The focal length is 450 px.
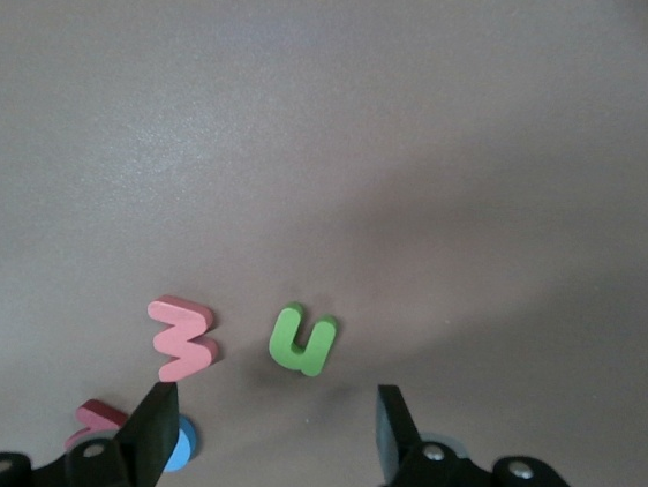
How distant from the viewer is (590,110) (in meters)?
0.160

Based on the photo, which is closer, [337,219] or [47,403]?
[337,219]

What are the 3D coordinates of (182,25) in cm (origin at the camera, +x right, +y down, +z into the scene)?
(-5.4, -8.3, 16.8)

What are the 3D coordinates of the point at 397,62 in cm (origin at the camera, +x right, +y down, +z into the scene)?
(2.7, -6.6, 16.3)

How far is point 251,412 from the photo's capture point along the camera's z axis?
7.53 inches

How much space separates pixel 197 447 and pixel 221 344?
0.166 ft

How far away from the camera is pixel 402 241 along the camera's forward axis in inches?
6.84

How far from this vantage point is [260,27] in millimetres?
165

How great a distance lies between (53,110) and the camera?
178mm

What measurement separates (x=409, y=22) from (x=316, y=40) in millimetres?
34

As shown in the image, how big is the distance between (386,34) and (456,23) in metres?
0.025

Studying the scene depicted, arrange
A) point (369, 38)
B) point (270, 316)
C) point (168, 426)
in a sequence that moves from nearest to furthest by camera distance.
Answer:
point (168, 426)
point (369, 38)
point (270, 316)

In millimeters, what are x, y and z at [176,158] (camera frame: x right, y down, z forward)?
(-59, -34, 176)

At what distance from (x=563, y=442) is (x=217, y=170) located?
6.92 inches

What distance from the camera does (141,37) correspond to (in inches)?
6.69

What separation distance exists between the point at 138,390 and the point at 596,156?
20.7 cm

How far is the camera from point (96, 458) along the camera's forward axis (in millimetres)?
104

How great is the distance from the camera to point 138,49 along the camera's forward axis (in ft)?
0.560

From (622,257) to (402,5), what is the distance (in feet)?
0.403

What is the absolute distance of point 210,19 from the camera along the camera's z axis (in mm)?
167

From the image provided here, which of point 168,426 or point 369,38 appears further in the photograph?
point 369,38

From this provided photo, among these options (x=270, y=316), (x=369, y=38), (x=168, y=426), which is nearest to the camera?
(x=168, y=426)

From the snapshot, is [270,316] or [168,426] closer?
[168,426]
